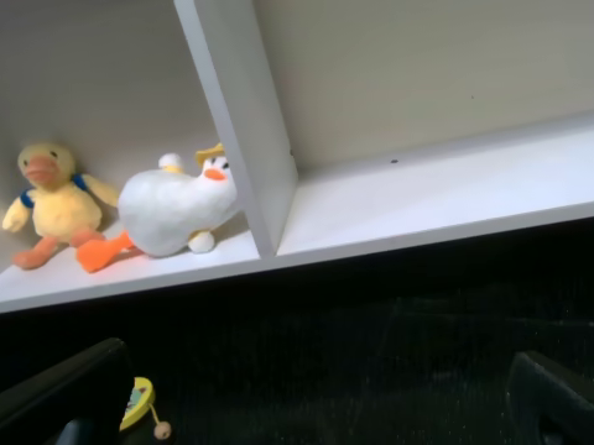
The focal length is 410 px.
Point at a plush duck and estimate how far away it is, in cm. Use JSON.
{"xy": [58, 202], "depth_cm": 42.0}
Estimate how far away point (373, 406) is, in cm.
28.5
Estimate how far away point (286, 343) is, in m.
0.360
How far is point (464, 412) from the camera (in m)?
0.266
